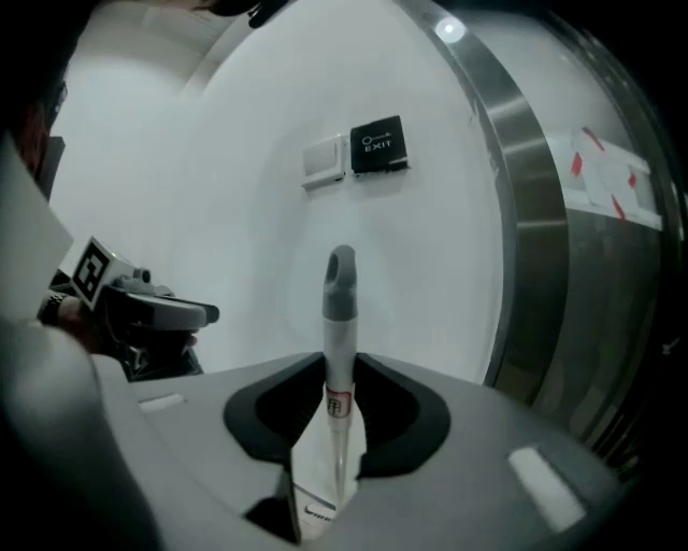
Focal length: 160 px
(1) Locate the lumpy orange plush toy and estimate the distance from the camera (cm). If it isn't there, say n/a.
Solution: n/a
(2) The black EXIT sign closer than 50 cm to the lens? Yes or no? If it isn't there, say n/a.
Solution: Yes.
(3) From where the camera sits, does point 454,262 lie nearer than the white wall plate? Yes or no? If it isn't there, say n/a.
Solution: Yes.
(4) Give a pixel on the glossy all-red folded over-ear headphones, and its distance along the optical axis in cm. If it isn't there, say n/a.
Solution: n/a
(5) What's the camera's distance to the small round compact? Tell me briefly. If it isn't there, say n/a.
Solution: n/a
